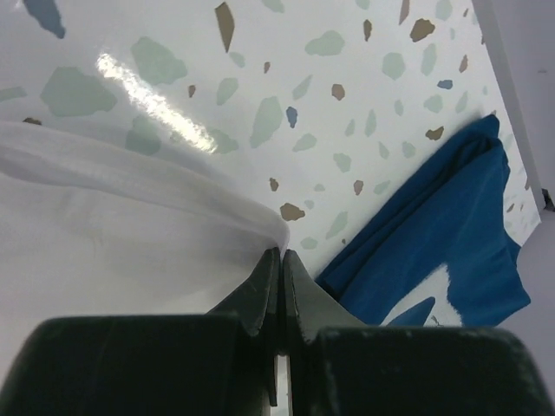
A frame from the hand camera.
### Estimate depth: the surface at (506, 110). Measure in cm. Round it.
About 29 centimeters

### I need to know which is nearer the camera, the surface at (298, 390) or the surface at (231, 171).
The surface at (298, 390)

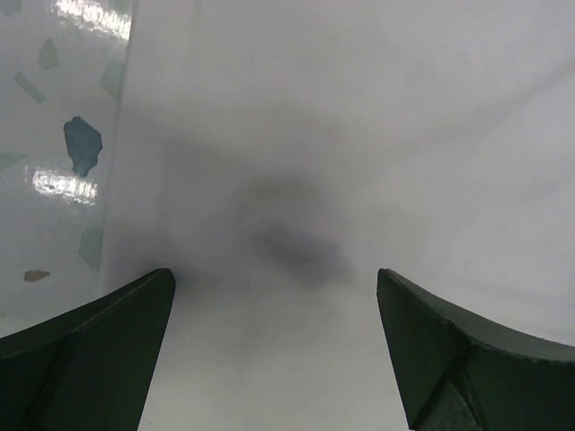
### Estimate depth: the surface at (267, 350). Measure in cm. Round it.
About 18 centimeters

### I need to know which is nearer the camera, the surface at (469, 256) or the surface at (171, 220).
The surface at (171, 220)

